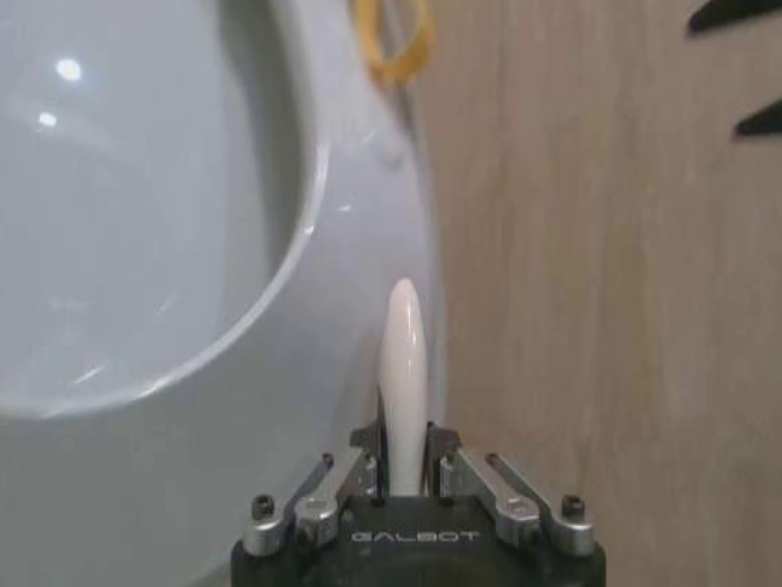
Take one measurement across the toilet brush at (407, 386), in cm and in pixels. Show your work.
Physical span ≈ 1.9 cm
Opposite edges: (380, 388), (427, 386)
Span in the image = √((427 - 380)² + (388 - 386)²) = 47 px
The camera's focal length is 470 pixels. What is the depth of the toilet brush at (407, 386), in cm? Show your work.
Distance from the camera = focal length · physical span / span in the image = 470 · 1.9 / 47 = 19.0 cm
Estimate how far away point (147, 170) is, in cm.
24.1
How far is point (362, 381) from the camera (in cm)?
23.0
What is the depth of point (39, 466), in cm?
14.1
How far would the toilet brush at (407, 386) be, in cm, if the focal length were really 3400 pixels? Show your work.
Distance from the camera = focal length · physical span / span in the image = 3400 · 1.9 / 47 = 137.4 cm
